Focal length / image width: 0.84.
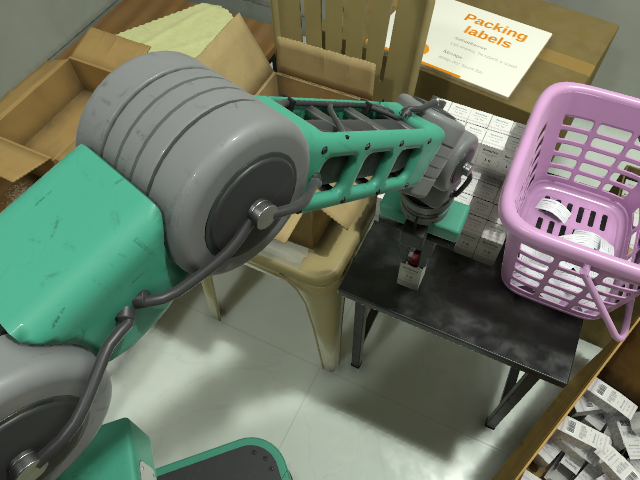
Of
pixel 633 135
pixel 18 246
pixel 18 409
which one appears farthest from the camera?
pixel 633 135

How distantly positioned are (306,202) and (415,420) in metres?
1.044

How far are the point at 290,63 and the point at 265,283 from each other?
608mm

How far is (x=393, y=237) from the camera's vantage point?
962 mm

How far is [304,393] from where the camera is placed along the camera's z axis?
127.1cm

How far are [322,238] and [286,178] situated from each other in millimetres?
725

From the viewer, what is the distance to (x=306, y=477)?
1.169m

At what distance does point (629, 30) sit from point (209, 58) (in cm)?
121.4

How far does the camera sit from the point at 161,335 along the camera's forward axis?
4.468ft

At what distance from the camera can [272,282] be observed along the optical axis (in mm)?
1439

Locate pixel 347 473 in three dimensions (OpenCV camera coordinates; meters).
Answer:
(0.060, 0.505, 1.171)

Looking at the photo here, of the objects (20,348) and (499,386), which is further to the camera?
(499,386)

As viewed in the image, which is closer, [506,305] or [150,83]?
[150,83]

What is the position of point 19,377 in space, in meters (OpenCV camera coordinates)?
(-0.125, 0.057, 0.225)

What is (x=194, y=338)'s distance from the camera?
1355mm

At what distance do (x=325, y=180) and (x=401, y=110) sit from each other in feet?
0.447

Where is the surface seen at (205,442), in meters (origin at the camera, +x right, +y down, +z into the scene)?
(-0.257, 0.454, 1.215)

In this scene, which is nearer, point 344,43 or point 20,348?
point 20,348

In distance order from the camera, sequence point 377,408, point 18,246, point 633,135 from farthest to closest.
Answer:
point 377,408, point 633,135, point 18,246

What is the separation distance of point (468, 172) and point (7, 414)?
494 mm

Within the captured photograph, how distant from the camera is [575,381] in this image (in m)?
1.113

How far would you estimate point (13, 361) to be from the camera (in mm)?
228

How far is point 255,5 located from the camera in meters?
2.009
